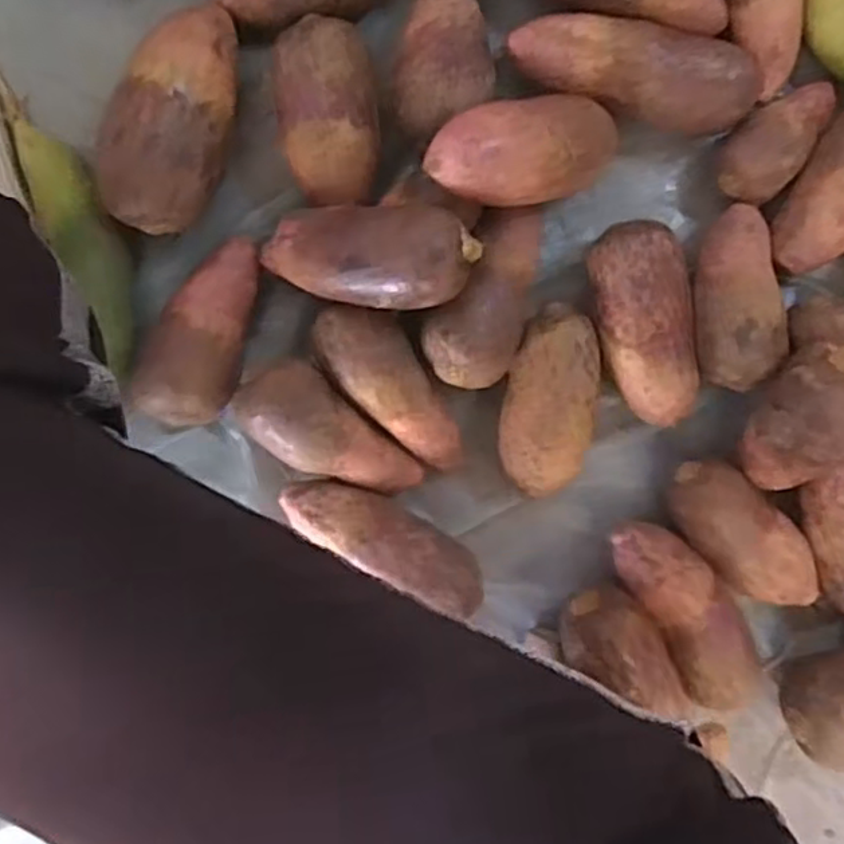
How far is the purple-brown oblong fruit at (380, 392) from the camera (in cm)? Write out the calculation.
Edges: (335, 305), (444, 469)
Physical size ≈ 14.4 cm
Size in the image = √((444 - 335)² + (469 - 305)²) = 197 px
Focal length ≈ 820 px
Depth = focal length · physical size / size in the image = 820 · 14.4 / 197 = 59.9 cm
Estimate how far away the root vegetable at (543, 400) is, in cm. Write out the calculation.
Edges: (565, 305), (533, 497)
Physical size ≈ 14.5 cm
Size in the image = √((565 - 533)² + (497 - 305)²) = 195 px
Depth = focal length · physical size / size in the image = 820 · 14.5 / 195 = 61.0 cm
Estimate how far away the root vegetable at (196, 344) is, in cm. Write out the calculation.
Edges: (228, 241), (187, 428)
Physical size ≈ 13.9 cm
Size in the image = √((228 - 187)² + (428 - 241)²) = 191 px
Depth = focal length · physical size / size in the image = 820 · 13.9 / 191 = 59.7 cm
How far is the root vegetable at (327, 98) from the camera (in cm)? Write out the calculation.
Edges: (317, 14), (336, 204)
Physical size ≈ 13.6 cm
Size in the image = √((336 - 317)² + (204 - 14)²) = 191 px
Depth = focal length · physical size / size in the image = 820 · 13.6 / 191 = 58.4 cm
